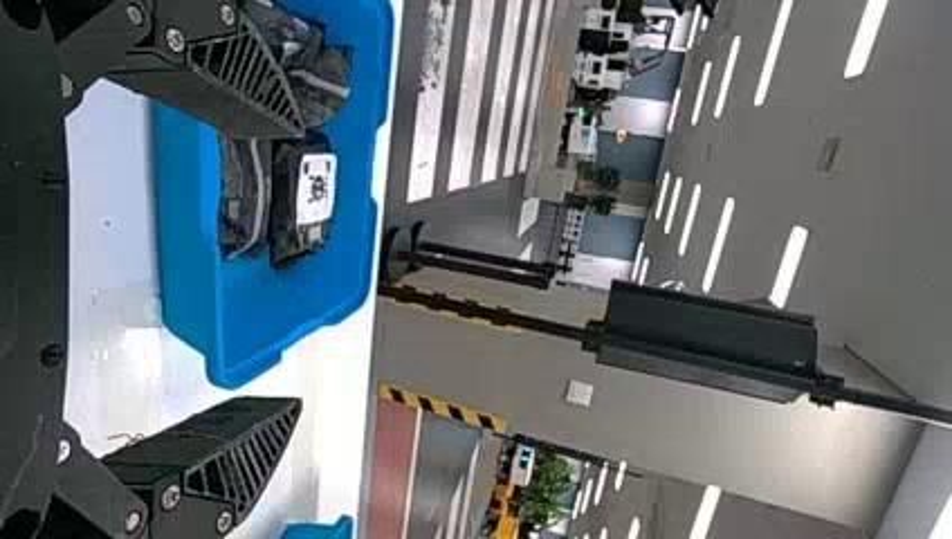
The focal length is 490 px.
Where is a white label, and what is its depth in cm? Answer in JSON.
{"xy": [319, 162], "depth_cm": 46.4}
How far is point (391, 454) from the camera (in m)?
3.48
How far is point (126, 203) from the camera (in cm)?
32.7
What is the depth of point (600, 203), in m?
11.61
